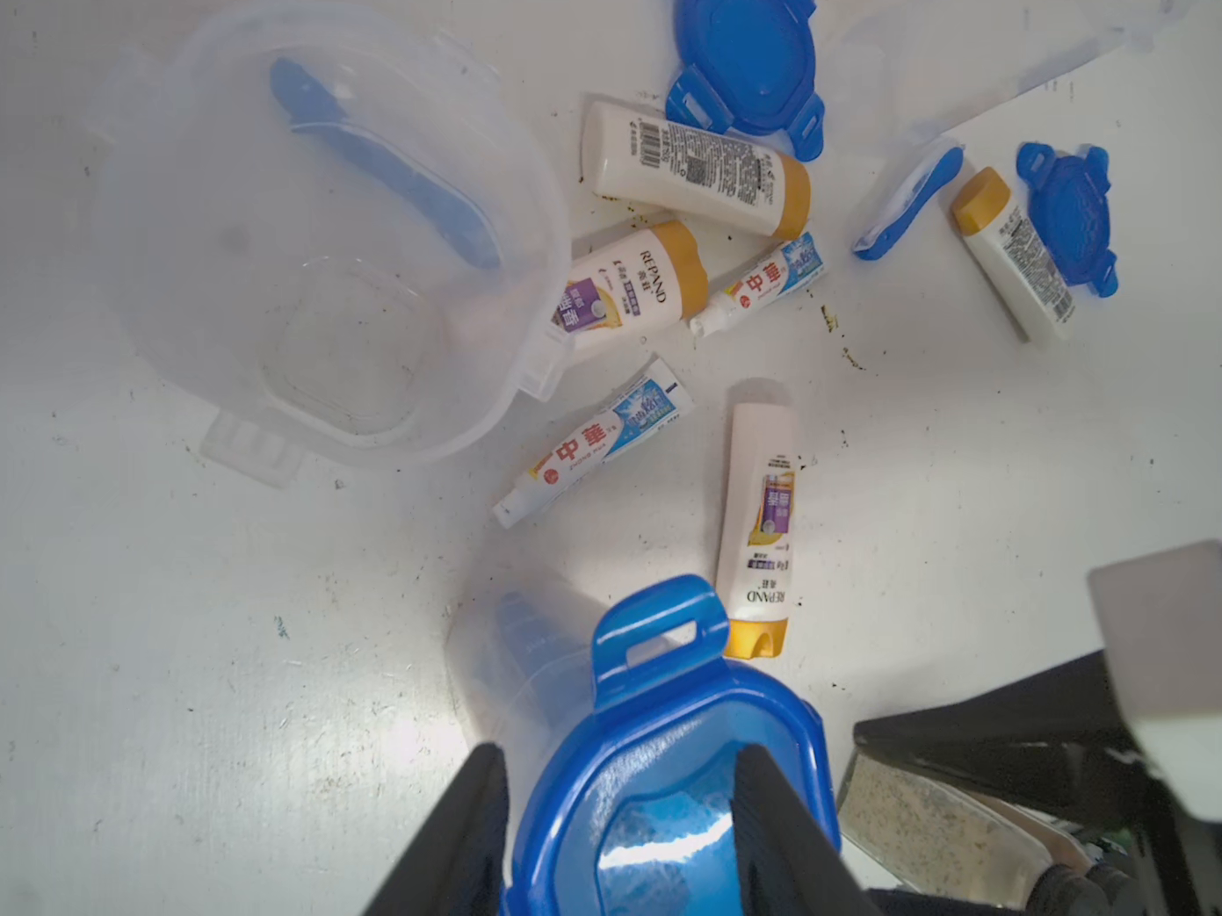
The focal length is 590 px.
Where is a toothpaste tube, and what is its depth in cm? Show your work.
Location: (649, 401)
Edge pixels: (507, 527), (677, 380)
Span in pixels = sqrt((677 - 507)^2 + (527 - 380)^2) = 225 px
True span ≈ 10.6 cm
Depth = focal length * true span / span in pixels = 590 * 10.6 / 225 = 27.8 cm
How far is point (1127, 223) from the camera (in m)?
0.48
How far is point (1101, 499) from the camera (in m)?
0.46
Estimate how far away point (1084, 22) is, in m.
0.24
